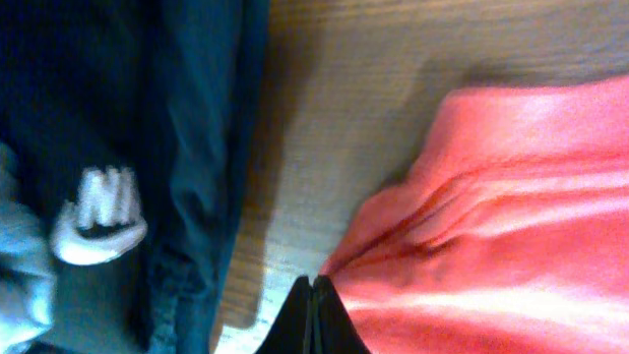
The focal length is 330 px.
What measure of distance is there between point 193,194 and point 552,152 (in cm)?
9.2

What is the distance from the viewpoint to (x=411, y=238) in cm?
9.3

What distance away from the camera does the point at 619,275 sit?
7.5cm

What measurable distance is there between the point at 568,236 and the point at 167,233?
10.7 centimetres

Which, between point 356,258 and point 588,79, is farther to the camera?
point 356,258

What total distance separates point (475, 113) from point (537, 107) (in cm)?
1.3

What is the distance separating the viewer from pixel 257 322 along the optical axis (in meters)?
0.13

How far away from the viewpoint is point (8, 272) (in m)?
0.08

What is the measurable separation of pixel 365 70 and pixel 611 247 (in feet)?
0.24

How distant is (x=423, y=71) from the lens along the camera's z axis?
8.7cm

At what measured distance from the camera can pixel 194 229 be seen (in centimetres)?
9.7

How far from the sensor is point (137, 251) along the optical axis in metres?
0.10

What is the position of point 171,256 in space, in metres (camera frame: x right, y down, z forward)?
(-0.044, 0.024, 0.101)

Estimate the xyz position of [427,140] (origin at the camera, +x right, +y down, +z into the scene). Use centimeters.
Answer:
(3.0, -1.0, 8.8)

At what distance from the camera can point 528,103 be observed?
76 mm

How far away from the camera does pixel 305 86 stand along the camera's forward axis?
0.10m

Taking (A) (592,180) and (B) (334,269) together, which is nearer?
(A) (592,180)

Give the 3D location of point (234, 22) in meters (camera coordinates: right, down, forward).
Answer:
(-0.018, -0.035, 0.075)

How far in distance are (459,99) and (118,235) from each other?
96 mm

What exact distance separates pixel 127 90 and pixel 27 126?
2.3 cm
